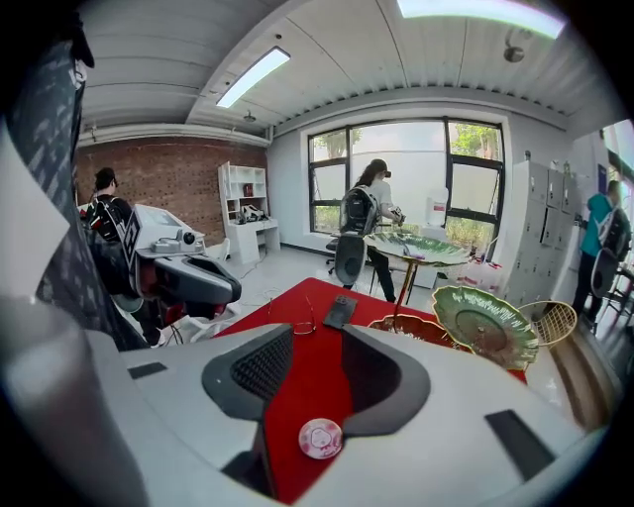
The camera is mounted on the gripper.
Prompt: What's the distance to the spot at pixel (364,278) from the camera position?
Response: 2.3 meters

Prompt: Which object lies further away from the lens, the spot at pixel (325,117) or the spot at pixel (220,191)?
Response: the spot at pixel (220,191)

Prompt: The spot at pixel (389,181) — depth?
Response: 2.3 meters

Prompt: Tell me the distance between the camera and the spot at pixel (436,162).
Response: 1.8 meters

